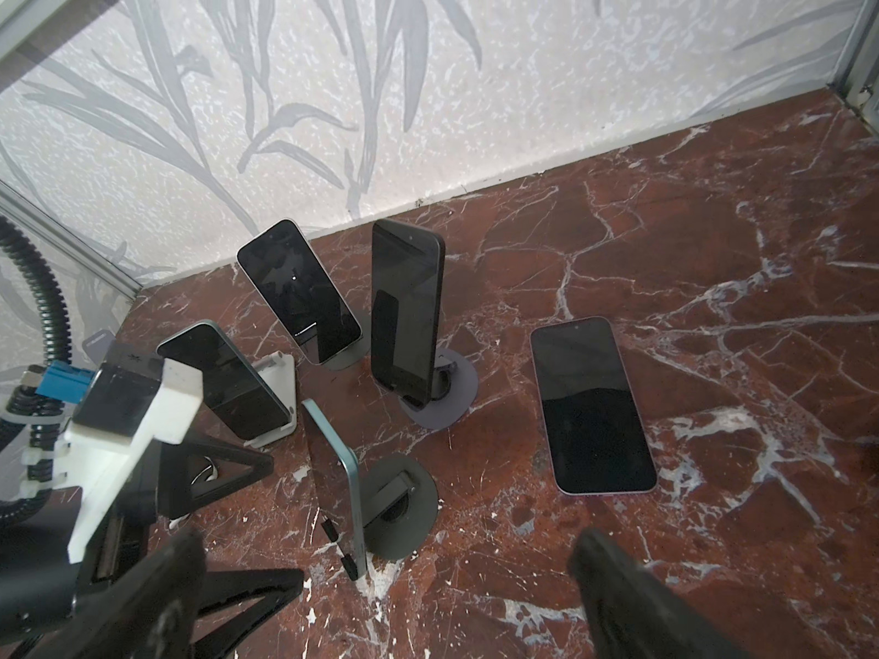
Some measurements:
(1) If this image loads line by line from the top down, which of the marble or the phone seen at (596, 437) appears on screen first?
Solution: the marble
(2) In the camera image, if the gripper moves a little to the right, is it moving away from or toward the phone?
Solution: toward
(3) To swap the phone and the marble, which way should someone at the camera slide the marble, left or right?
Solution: left
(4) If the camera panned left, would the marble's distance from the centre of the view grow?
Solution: yes
